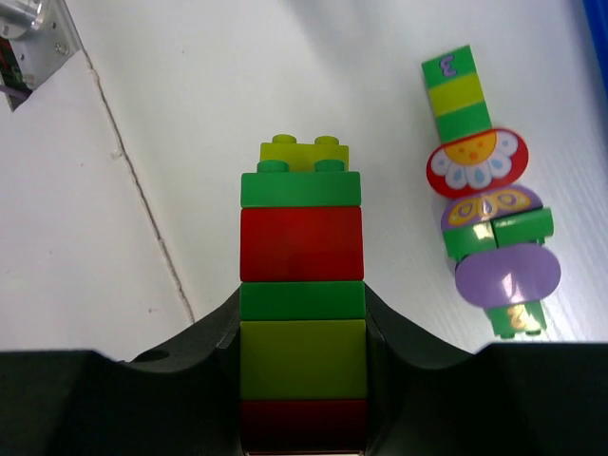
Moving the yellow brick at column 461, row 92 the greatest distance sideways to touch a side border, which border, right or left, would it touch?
left
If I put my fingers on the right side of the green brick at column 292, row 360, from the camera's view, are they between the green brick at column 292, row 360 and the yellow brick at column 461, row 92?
yes
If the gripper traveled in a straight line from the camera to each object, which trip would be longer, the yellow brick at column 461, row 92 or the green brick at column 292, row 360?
the yellow brick
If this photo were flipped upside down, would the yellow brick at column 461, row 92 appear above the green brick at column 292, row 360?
no
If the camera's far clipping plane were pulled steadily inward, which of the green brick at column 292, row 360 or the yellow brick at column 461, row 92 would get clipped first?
the yellow brick
